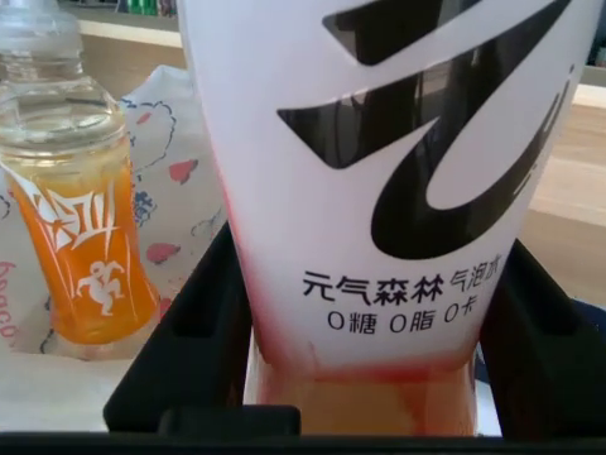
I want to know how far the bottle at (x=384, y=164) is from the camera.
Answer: 56 mm
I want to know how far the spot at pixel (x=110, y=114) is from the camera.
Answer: 236 mm
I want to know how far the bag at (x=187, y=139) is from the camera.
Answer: 394 mm
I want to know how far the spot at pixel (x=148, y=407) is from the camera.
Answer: 67 mm
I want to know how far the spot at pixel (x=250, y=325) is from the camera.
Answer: 97 mm
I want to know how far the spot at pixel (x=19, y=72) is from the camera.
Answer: 213 mm
